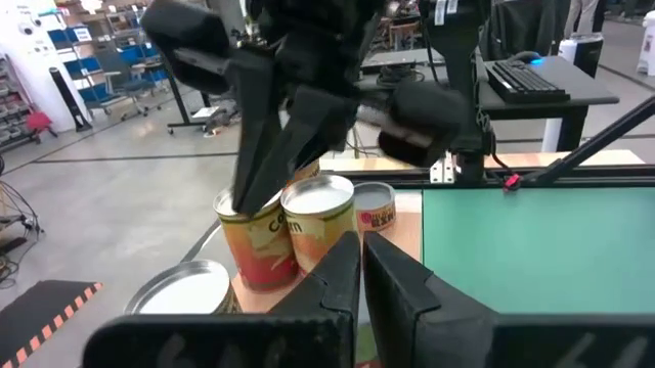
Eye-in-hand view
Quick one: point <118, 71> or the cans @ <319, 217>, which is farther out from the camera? Point <118, 71>.
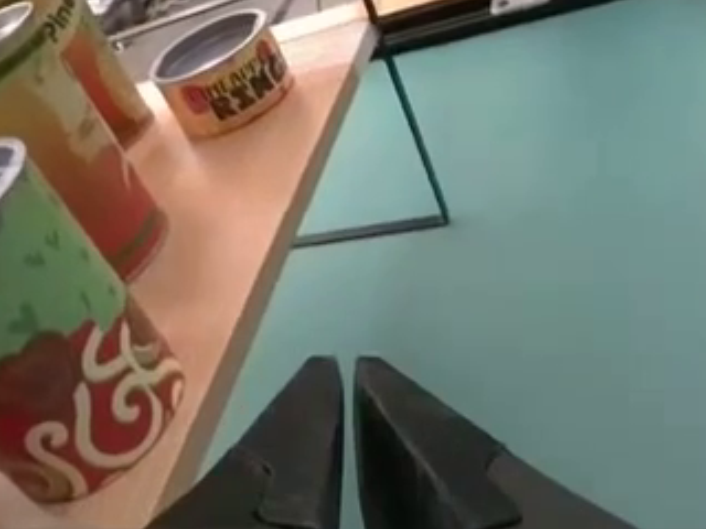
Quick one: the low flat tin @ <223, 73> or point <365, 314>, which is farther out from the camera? Point <365, 314>.
